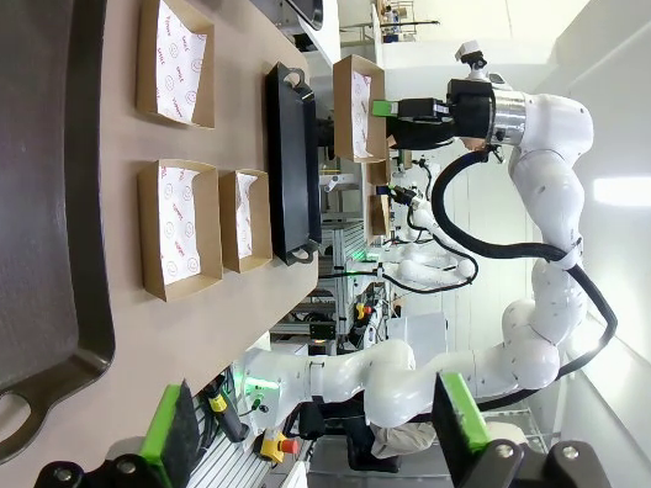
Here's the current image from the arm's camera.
Let me know whether the surface at (x=543, y=180) is farther from the camera than 0.3 meters. Return a boolean.
True
Tell me how far into the scene the surface at (x=614, y=206) sits, measured from the camera. A rough figure will do.
2.8 meters
Give an estimate of the distance between the surface at (x=599, y=258) and the surface at (x=268, y=93). A rough figure will do.
3.2 meters
Between the surface at (x=350, y=96) and the surface at (x=543, y=180), what's the distance? A rough figure will do.
0.3 meters
